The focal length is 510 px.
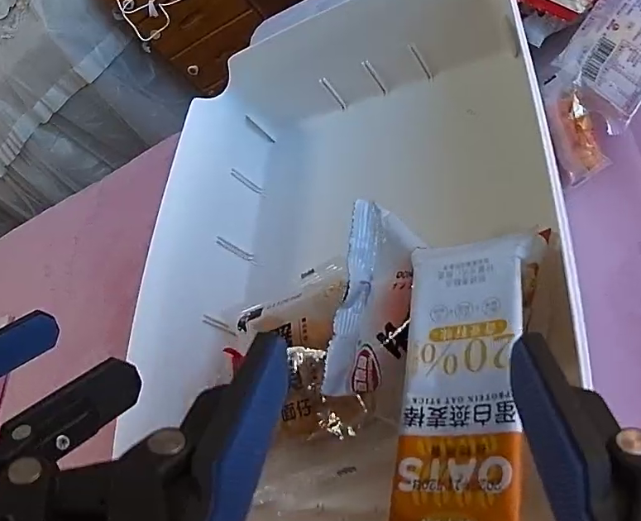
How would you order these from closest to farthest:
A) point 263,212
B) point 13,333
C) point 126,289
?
point 13,333
point 263,212
point 126,289

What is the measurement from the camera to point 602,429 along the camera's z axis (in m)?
0.08

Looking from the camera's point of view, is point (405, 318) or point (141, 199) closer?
point (405, 318)

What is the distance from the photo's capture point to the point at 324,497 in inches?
10.18

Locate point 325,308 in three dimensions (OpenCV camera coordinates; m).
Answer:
(0.002, 0.025, 0.271)

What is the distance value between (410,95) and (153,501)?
1.130 feet

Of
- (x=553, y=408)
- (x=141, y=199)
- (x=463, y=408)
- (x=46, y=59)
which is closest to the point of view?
(x=553, y=408)

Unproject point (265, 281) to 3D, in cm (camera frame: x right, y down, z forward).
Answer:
(-4.0, 1.5, 36.5)

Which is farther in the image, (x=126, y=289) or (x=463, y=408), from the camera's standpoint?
(x=126, y=289)

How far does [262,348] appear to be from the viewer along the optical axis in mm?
116

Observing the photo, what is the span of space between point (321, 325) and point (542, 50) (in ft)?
0.77

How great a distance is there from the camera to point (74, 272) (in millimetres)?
837

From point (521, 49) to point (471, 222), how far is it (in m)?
0.11

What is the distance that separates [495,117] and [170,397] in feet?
0.90

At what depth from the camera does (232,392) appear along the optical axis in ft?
0.33

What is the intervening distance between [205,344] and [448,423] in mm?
211

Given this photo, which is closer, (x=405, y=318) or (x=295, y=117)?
(x=405, y=318)

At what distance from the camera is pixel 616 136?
0.25 m

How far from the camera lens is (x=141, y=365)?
28.6 cm

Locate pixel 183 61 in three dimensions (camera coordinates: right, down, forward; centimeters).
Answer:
(-42.0, -57.0, 137.4)

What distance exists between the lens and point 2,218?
1937mm

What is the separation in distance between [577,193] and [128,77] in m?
1.44

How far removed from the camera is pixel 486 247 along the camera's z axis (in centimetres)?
18.4
